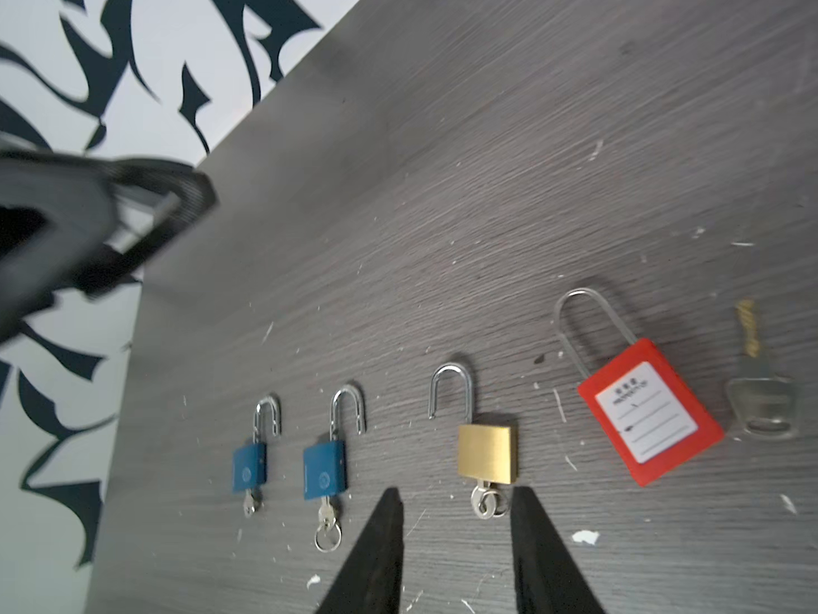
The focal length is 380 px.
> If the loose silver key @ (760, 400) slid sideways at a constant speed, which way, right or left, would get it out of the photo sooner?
right
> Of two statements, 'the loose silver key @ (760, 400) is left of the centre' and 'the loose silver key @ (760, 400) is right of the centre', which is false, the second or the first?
the first
